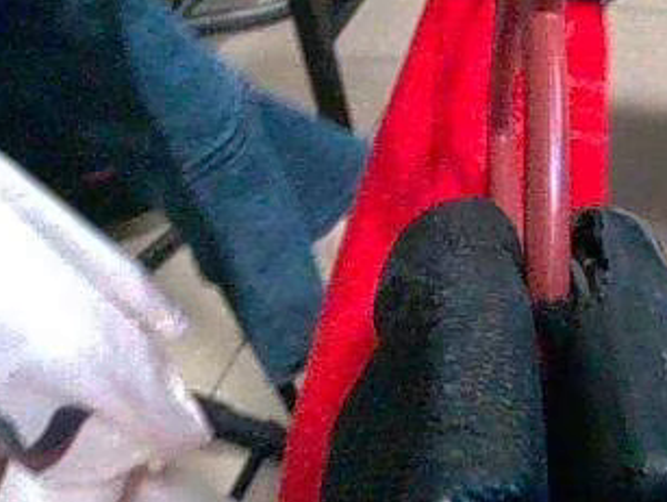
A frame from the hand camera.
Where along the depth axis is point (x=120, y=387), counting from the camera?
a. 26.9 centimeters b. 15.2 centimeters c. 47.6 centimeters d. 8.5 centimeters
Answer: c
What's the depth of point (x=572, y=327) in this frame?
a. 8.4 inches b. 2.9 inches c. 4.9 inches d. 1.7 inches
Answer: b
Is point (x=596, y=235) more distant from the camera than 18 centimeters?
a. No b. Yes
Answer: a
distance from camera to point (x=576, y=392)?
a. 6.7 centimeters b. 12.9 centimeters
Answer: a
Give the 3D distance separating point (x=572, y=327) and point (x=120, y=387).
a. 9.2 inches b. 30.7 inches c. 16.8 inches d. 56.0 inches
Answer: c
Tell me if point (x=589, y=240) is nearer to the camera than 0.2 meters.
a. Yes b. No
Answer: a
